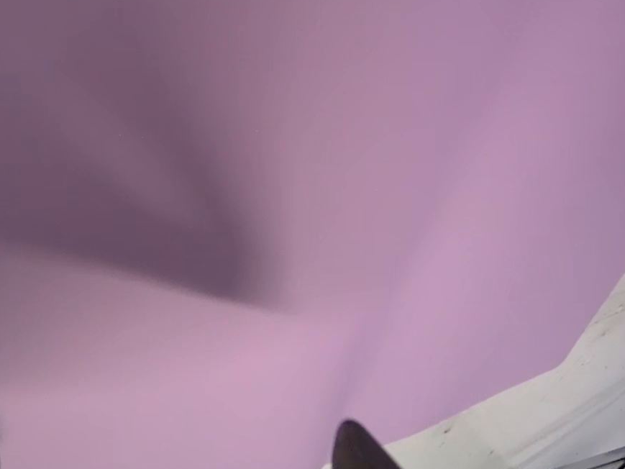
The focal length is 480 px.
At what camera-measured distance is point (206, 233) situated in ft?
0.313

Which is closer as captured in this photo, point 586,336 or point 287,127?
point 287,127

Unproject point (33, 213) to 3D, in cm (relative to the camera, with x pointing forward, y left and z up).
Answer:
(6.9, 4.4, 0.3)

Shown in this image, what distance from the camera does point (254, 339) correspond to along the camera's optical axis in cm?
12.6

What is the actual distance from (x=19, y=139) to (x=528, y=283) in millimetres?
184

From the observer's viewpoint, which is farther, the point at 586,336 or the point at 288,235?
the point at 586,336

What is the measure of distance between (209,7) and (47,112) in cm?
2.8

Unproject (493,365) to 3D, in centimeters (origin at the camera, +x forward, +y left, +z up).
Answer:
(23.8, -6.9, -4.8)

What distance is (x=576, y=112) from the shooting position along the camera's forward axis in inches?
5.80

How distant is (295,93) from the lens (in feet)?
0.287

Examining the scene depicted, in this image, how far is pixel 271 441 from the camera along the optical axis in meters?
0.162

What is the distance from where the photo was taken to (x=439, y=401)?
22.8 cm

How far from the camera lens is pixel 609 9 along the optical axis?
0.128 meters

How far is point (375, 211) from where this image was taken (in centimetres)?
12.2

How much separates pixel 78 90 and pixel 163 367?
6.8 cm

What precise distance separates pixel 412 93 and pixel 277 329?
61mm

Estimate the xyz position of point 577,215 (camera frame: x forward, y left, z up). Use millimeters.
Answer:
(194, -83, 8)

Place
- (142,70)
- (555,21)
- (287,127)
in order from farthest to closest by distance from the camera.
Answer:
1. (555,21)
2. (287,127)
3. (142,70)

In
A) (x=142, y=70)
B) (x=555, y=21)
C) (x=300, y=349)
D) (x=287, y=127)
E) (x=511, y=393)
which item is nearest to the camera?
(x=142, y=70)

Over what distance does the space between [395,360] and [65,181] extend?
0.433 ft

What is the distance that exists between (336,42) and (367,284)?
69mm

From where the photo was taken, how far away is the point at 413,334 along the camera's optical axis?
17.3 centimetres

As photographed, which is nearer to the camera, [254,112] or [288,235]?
[254,112]
